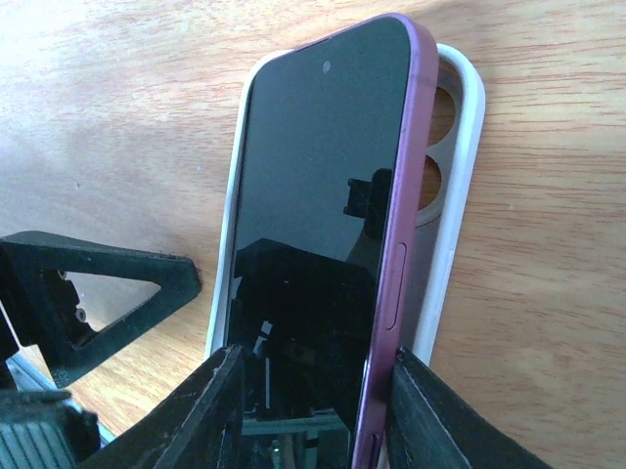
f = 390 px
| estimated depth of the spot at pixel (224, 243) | 14.1 centimetres |
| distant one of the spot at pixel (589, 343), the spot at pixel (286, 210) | the spot at pixel (286, 210) |
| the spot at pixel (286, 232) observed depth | 11.2 centimetres |
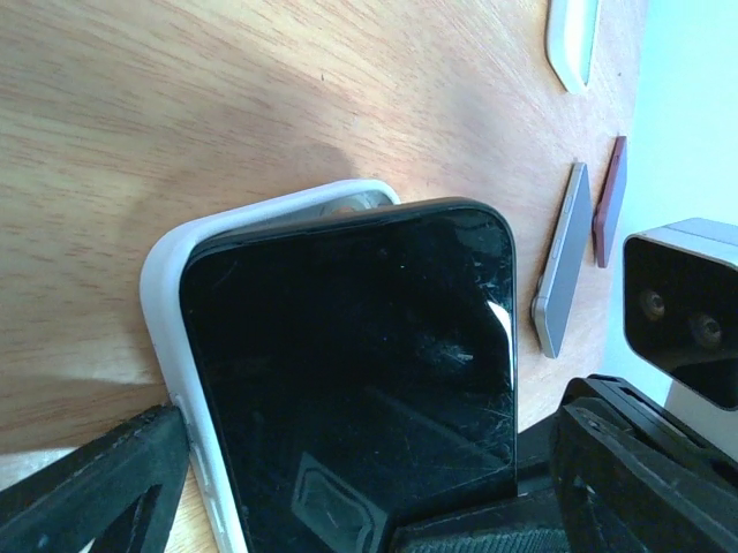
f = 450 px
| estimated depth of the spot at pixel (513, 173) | 24.7 centimetres |
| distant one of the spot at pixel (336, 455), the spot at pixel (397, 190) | the spot at pixel (397, 190) |
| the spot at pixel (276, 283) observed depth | 8.4 centimetres |
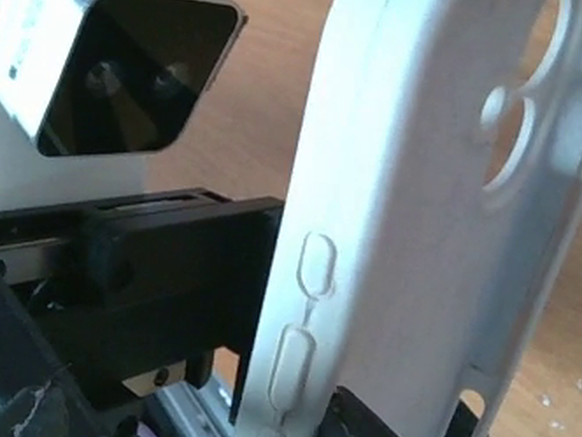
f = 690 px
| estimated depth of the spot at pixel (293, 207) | 8.4 centimetres |
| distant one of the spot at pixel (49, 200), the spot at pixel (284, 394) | the spot at pixel (49, 200) |
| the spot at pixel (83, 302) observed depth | 16.2 centimetres |
